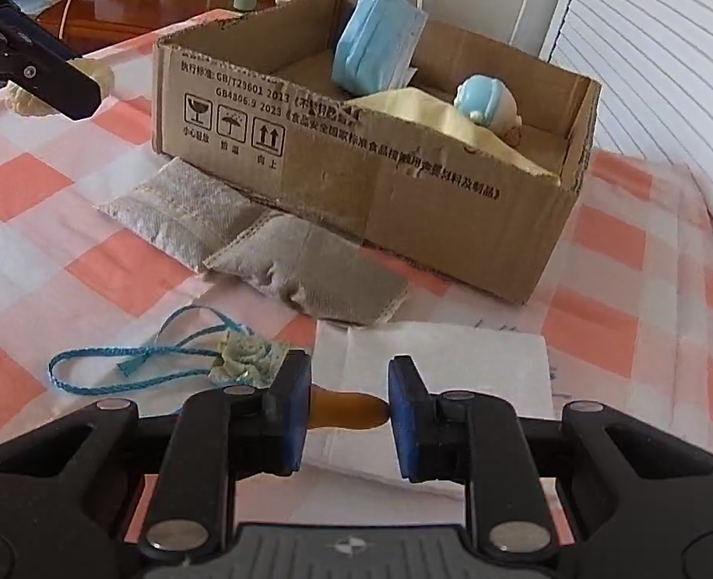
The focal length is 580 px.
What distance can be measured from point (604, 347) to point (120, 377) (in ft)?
0.802

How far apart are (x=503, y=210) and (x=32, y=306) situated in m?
0.233

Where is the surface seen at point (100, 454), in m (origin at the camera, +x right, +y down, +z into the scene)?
(-0.035, 0.023, 0.072)

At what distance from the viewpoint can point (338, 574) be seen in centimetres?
5.4

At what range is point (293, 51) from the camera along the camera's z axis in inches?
18.08

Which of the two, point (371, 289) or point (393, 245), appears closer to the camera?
point (371, 289)

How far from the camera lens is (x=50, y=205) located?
0.982 ft

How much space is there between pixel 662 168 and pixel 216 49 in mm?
427

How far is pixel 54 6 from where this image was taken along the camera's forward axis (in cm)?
67.1

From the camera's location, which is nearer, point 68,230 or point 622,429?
point 622,429

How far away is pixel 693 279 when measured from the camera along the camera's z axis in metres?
0.371

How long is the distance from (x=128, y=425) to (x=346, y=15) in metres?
0.486

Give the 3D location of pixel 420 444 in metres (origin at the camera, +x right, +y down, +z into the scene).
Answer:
(0.010, 0.026, 0.093)

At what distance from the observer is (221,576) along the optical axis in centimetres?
5.3

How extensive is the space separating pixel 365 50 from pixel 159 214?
22.1 centimetres

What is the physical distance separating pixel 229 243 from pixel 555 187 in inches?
6.54

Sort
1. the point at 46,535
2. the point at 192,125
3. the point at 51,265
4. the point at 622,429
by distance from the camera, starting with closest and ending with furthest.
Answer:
1. the point at 46,535
2. the point at 622,429
3. the point at 51,265
4. the point at 192,125

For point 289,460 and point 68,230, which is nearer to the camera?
point 289,460

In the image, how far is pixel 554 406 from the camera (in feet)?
0.851

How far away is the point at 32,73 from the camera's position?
17.4 cm

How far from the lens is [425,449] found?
92mm

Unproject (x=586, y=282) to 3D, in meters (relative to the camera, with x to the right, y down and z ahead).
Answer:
(0.142, -0.002, 0.340)

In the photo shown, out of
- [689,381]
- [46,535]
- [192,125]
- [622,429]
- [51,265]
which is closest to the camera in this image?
[46,535]
